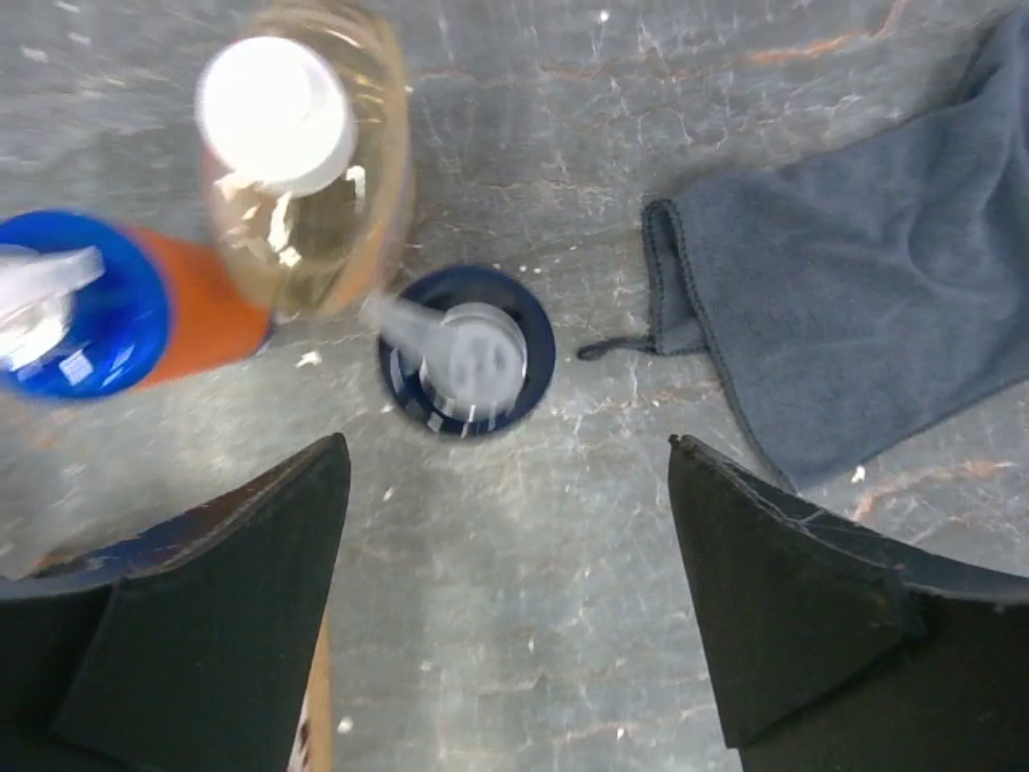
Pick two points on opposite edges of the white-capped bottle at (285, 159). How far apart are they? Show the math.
Physical size ≈ 5.5 cm
Edges: (206, 165), (408, 150)
Size in pixels = √((408 − 206)² + (165 − 150)²) = 203 px
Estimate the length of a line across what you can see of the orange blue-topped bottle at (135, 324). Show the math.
Physical size ≈ 4.7 cm
Edges: (135, 229), (135, 386)
Size in pixels = 386 − 229 = 157 px
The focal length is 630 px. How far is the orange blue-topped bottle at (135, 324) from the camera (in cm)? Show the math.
Distance = focal length × physical size / size in pixels = 630 × 4.7 / 157 = 18.9 cm
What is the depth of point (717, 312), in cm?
33.0
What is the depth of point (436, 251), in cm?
31.9
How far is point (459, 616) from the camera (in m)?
0.34
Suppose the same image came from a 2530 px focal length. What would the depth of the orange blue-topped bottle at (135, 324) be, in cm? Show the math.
Distance = focal length × physical size / size in pixels = 2530 × 4.7 / 157 = 75.7 cm
